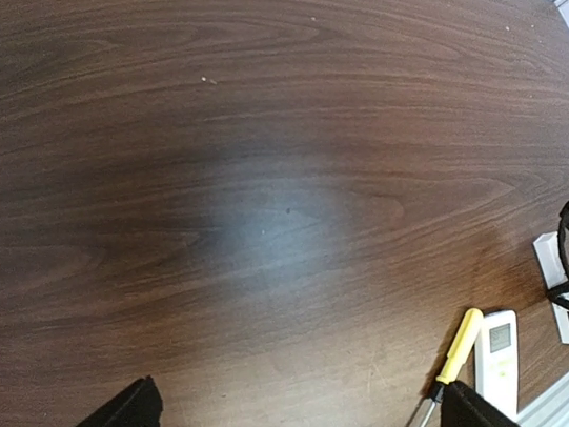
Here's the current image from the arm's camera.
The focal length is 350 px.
Would a gripper starting at the left edge of the image have more or less risk of hitting the long white remote near (495, 347) than one at the right edge? Format: JSON
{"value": "less"}

Would you be wrong to say the screwdriver near (463, 342) is in neither the centre nor the left of the picture? Format: JSON
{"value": "no"}

